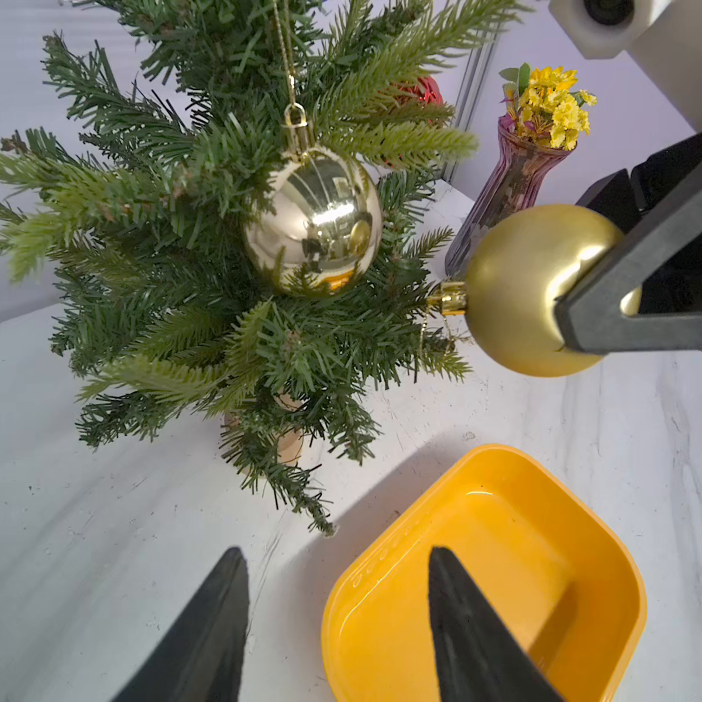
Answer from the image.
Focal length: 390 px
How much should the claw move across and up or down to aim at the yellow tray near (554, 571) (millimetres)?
194 right / 252 down
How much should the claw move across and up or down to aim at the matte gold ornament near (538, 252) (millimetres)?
62 right / 56 up
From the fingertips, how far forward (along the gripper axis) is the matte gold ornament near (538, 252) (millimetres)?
64
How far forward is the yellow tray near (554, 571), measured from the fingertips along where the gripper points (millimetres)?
174
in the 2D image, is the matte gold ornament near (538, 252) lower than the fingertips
no
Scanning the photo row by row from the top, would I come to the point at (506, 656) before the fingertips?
no
